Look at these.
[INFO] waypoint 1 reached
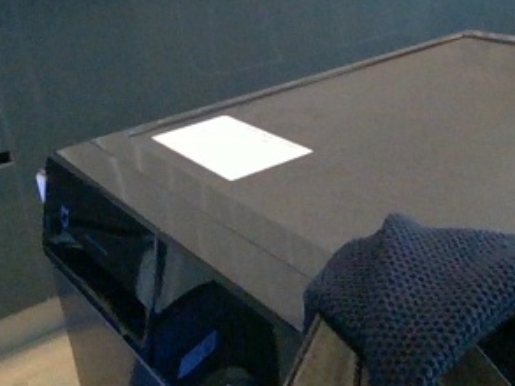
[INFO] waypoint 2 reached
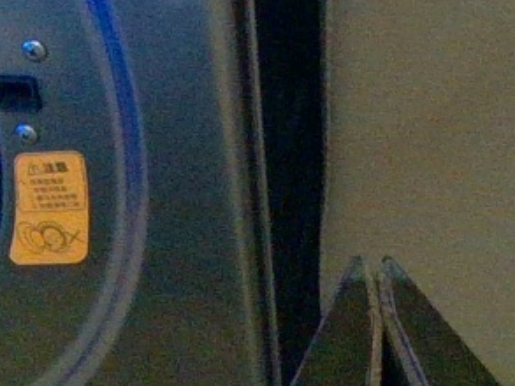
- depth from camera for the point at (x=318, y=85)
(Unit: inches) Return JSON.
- {"result_in": 11.6}
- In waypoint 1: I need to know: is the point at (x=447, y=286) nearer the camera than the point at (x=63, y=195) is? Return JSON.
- {"result": true}
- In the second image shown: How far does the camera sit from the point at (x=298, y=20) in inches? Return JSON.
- {"result_in": 10.7}
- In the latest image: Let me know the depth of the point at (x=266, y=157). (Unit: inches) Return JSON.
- {"result_in": 11.6}
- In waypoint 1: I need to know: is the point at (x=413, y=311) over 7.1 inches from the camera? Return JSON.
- {"result": false}
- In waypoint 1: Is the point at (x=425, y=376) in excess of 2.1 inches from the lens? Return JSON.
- {"result": true}
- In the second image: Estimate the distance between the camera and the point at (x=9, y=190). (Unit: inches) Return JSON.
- {"result_in": 12.1}
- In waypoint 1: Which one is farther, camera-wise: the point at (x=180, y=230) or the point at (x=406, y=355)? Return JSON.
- {"result": "point at (x=180, y=230)"}
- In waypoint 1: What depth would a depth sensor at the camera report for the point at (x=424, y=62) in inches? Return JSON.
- {"result_in": 28.4}
